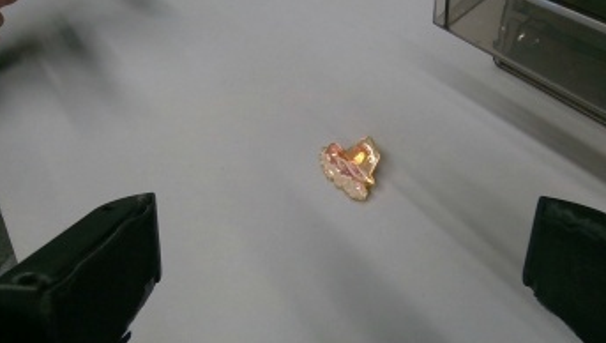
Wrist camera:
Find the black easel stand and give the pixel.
Not in view.
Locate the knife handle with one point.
No knife handle in this image.
Please report how much more distance separates the camera from the spot at pixel (105, 98) than from the trinket at (350, 168).
Approx. 9.2 centimetres.
